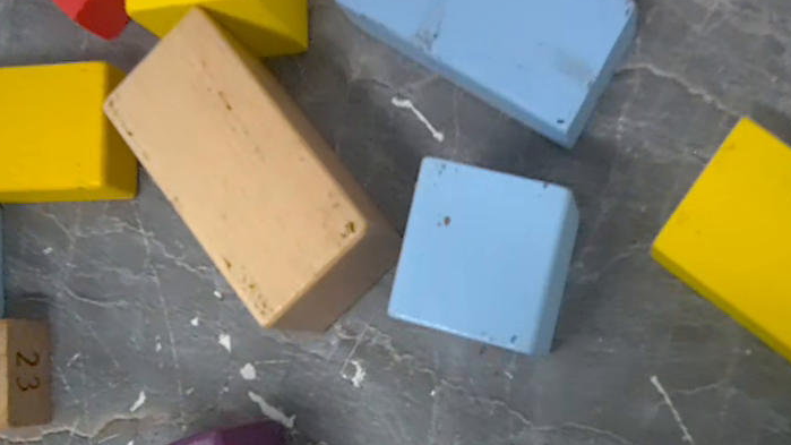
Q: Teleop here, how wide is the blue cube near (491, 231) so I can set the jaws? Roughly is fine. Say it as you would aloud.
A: thirty-one millimetres
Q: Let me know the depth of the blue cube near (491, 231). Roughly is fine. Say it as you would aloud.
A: one hundred forty-three millimetres
